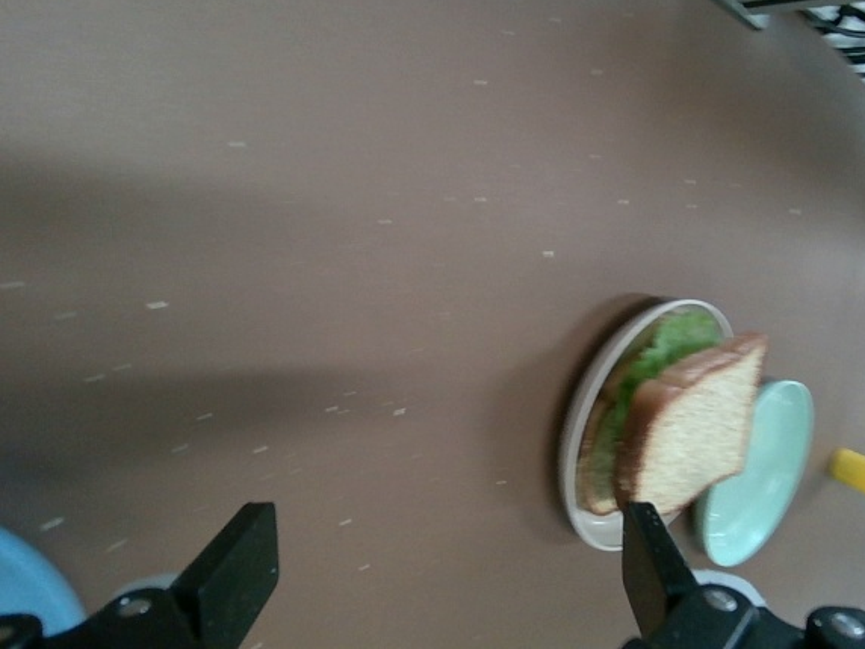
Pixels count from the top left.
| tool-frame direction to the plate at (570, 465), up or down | down |
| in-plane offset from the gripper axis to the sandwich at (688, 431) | right 14.1 centimetres; down 4.8 centimetres |
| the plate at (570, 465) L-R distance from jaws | right 6.4 centimetres |
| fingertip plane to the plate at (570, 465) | 21.9 centimetres |
